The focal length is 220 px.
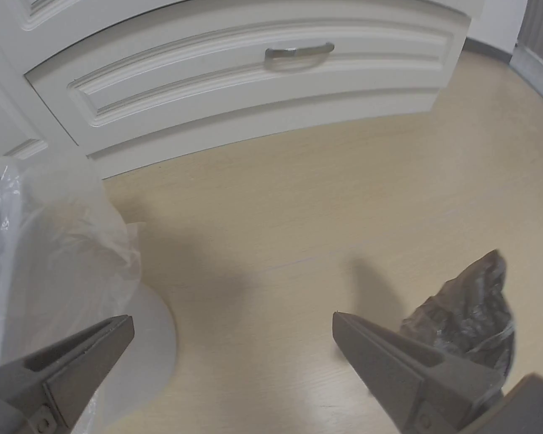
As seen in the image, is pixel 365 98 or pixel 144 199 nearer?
pixel 144 199

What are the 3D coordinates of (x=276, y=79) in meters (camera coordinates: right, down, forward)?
(0.015, -0.217, 0.311)

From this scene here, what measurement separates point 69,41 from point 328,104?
0.432 metres

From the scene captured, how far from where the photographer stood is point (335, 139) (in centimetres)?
41.8

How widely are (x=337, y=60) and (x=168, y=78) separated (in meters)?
0.271

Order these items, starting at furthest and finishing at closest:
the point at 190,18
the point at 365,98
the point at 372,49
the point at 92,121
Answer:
the point at 365,98 > the point at 372,49 > the point at 92,121 > the point at 190,18

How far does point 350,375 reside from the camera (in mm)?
230

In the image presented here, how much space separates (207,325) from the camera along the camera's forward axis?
0.835 ft

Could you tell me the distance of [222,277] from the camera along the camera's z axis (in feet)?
0.941

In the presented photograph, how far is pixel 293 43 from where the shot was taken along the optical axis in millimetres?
267

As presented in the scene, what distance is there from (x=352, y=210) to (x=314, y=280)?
0.426ft

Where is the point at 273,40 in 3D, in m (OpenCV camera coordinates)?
(0.013, -0.247, 0.255)

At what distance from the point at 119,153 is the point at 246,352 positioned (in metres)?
0.397

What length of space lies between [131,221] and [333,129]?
43.2 cm

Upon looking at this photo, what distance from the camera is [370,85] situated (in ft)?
1.201

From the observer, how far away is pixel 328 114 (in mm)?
416

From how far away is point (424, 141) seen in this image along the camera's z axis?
0.429 meters

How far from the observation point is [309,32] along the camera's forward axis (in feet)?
0.840

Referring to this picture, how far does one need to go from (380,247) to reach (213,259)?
245 mm

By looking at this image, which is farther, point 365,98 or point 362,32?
point 365,98

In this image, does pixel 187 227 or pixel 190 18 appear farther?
pixel 187 227

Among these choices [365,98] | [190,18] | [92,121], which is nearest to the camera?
[190,18]

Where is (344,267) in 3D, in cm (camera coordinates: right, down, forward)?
(10.2, 6.9, 29.8)
